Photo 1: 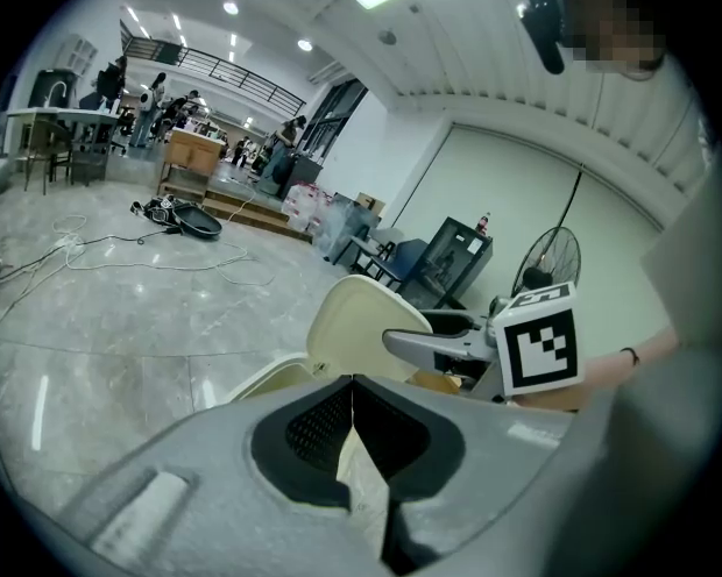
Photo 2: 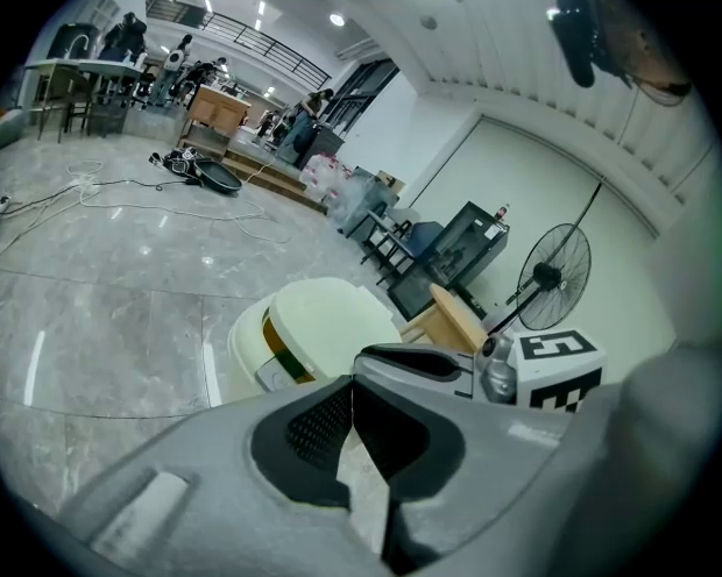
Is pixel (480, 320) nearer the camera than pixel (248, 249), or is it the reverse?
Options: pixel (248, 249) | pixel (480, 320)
pixel (248, 249)
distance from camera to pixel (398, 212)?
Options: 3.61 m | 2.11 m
2.11 m
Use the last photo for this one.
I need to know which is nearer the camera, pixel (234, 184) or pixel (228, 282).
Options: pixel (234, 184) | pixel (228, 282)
pixel (228, 282)
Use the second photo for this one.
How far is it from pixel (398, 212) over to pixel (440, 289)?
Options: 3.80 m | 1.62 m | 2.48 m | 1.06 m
1.62 m
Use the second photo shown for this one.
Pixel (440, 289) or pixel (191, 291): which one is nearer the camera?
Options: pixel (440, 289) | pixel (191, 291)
pixel (191, 291)
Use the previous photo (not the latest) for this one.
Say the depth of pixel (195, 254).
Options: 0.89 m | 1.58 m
0.89 m
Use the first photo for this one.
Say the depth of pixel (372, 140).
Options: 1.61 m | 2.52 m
2.52 m
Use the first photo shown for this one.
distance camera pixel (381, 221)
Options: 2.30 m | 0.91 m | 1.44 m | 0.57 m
2.30 m
